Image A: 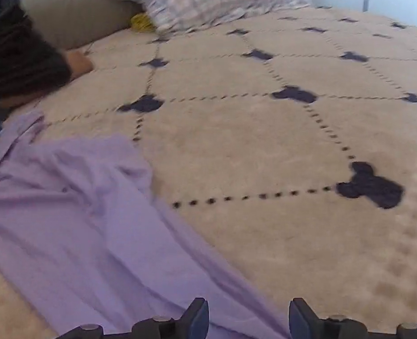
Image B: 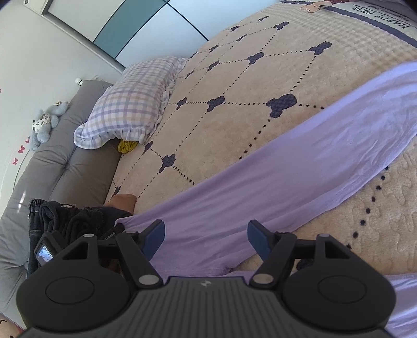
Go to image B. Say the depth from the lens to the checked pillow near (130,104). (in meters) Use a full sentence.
The z-distance from the camera to the checked pillow near (130,104) is 0.700 meters.

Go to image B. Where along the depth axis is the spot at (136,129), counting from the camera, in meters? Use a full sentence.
The estimated depth of the spot at (136,129) from the camera is 0.708 meters.

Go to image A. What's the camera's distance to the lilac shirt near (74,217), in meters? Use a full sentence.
The distance from the camera to the lilac shirt near (74,217) is 0.262 meters.

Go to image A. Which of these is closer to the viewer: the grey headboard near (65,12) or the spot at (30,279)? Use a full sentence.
The nearer to the camera, of the grey headboard near (65,12) and the spot at (30,279), is the spot at (30,279).

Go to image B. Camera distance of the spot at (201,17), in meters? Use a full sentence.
From where the picture was taken, the spot at (201,17) is about 1.137 meters away.

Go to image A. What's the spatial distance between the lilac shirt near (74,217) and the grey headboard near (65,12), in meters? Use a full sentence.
The lilac shirt near (74,217) and the grey headboard near (65,12) sit about 0.819 meters from each other.

